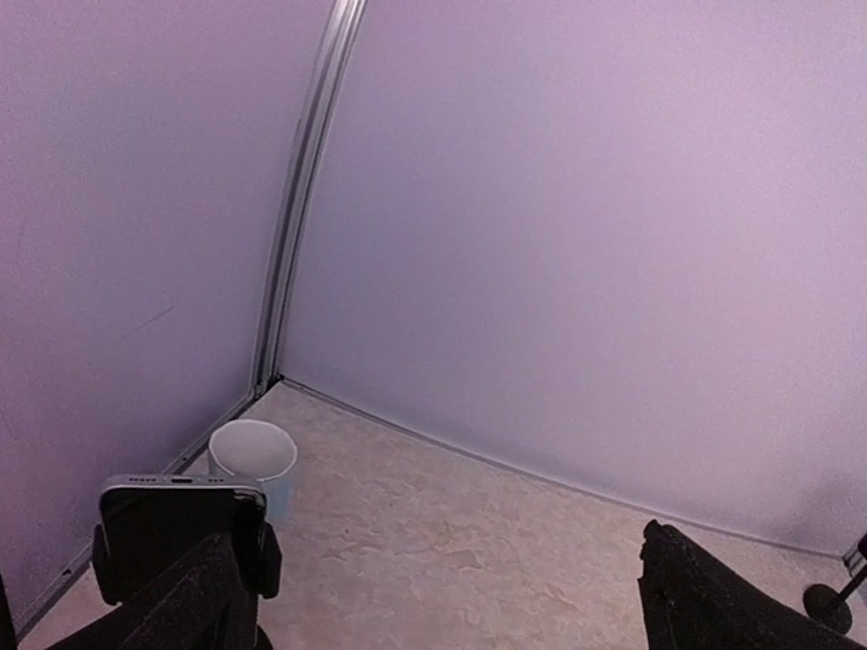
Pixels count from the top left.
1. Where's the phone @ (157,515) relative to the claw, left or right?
Left.
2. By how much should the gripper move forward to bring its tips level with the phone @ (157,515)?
Approx. 0.044m.
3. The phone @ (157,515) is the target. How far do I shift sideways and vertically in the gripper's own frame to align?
0.108m to the left; 0.046m down.
